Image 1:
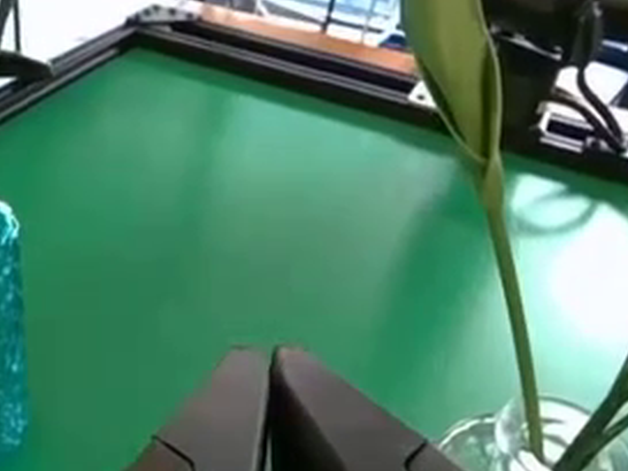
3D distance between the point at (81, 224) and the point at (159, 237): 5 cm
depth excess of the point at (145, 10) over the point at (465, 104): 59 cm
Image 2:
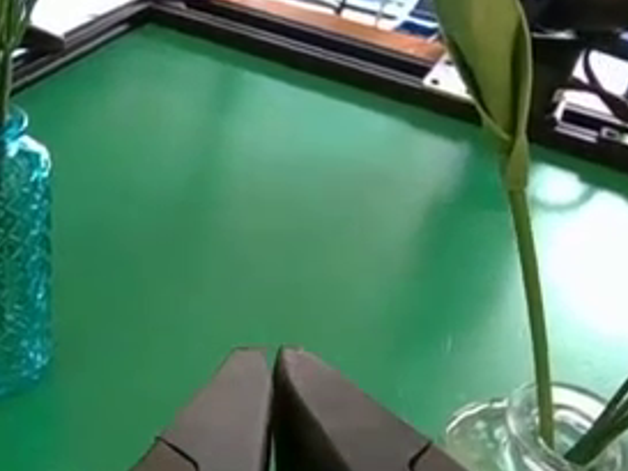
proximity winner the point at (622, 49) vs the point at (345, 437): the point at (345, 437)
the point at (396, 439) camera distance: 8 cm
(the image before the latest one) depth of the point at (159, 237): 48 cm
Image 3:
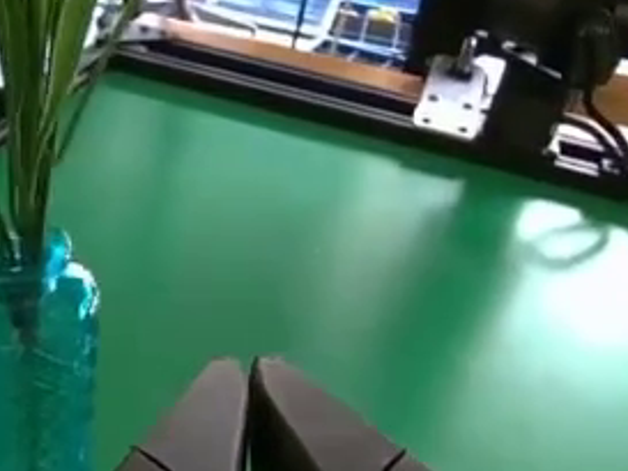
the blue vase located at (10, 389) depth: 21 cm
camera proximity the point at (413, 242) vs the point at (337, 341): the point at (337, 341)
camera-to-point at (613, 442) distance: 41 cm
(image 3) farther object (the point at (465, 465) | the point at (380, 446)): the point at (465, 465)
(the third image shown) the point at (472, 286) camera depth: 50 cm
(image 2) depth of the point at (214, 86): 65 cm
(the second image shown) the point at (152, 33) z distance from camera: 73 cm
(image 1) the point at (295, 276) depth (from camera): 48 cm
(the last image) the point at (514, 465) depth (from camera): 37 cm
